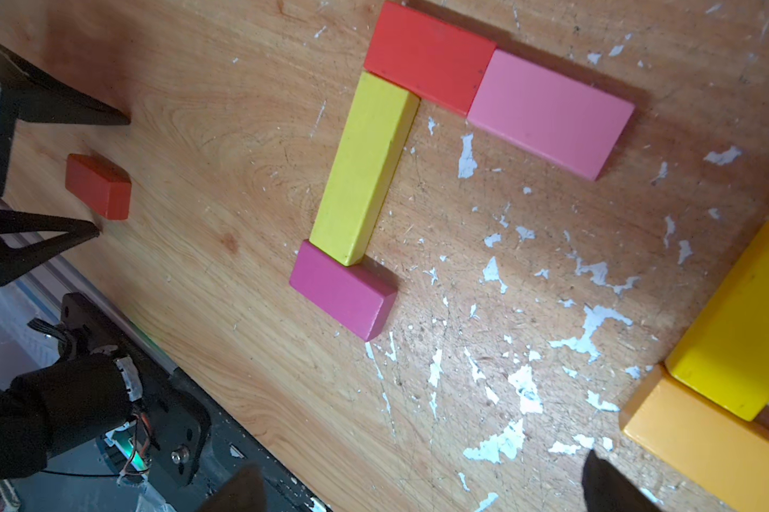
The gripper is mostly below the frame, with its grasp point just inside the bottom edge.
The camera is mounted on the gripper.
How far am I from the orange block located at <767, 478>, measured at the fingertips? A rough figure will do. Approx. 133mm.
teleop check: sideways distance from claw to the pink block located at <559, 118>? A rough figure will do. 53mm to the right.
What is the red block located at <423, 52>'s position relative to the fingertips, in the tool frame? A rough figure will do. 2mm to the left, then 99mm up, then 127mm forward.
Up or down, in the image from the gripper's camera, to point the fingers at the pink block located at <559, 118>? Up.
How far ahead of the fingertips, in the direction they point, is the pink block located at <559, 118>? A rough figure will do. Approx. 95mm.
